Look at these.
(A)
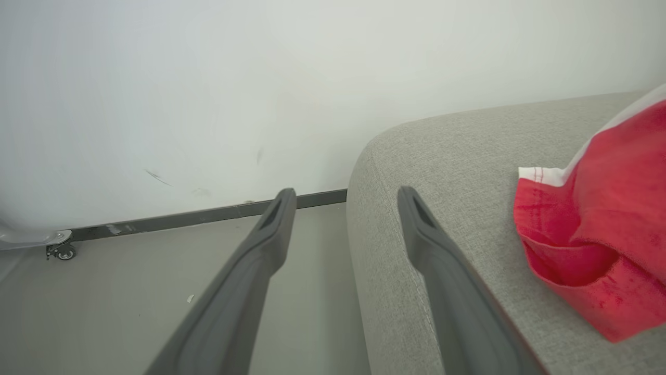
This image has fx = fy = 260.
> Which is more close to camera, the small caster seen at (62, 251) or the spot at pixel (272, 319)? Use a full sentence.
Of the small caster seen at (62, 251) and the spot at pixel (272, 319), nearest the camera position is the spot at pixel (272, 319).
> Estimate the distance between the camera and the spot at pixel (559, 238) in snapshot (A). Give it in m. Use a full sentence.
The spot at pixel (559, 238) in snapshot (A) appears at a camera distance of 0.160 metres.
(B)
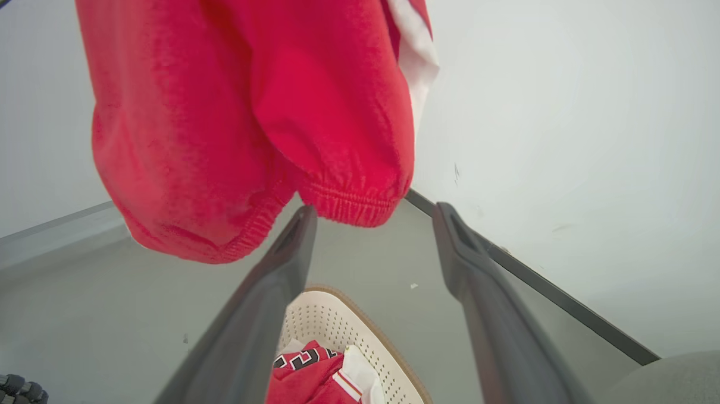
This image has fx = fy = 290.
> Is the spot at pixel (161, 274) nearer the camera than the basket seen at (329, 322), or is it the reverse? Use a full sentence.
In the comparison between the spot at pixel (161, 274) and the basket seen at (329, 322), the closer to the camera is the basket seen at (329, 322).
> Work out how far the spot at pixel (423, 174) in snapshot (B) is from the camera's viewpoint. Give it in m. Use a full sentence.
The estimated depth of the spot at pixel (423, 174) in snapshot (B) from the camera is 0.834 metres.
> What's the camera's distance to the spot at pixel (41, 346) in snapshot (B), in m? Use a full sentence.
The spot at pixel (41, 346) in snapshot (B) lies at roughly 0.505 metres from the camera.
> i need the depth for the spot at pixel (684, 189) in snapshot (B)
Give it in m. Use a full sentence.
The spot at pixel (684, 189) in snapshot (B) appears at a camera distance of 0.444 metres.
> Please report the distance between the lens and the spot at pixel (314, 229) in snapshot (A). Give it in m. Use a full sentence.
Measured from the camera, the spot at pixel (314, 229) in snapshot (A) is 0.664 metres away.
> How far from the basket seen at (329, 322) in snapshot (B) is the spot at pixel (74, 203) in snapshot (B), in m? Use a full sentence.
The distance separating the spot at pixel (74, 203) in snapshot (B) and the basket seen at (329, 322) in snapshot (B) is roughly 0.688 metres.
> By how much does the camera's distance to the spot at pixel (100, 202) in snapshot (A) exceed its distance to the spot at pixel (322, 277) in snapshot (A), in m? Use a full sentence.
Taking the spot at pixel (322, 277) in snapshot (A) as the reference, the spot at pixel (100, 202) in snapshot (A) is farther away by 0.086 metres.
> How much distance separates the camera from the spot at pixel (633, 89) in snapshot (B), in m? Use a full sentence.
The camera's distance to the spot at pixel (633, 89) in snapshot (B) comes out to 0.448 metres.
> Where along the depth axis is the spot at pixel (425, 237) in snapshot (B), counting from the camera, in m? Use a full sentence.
From where the picture was taken, the spot at pixel (425, 237) in snapshot (B) is about 0.816 metres away.
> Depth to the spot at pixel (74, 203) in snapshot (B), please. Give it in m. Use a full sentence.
The distance between the lens and the spot at pixel (74, 203) in snapshot (B) is 0.682 metres.
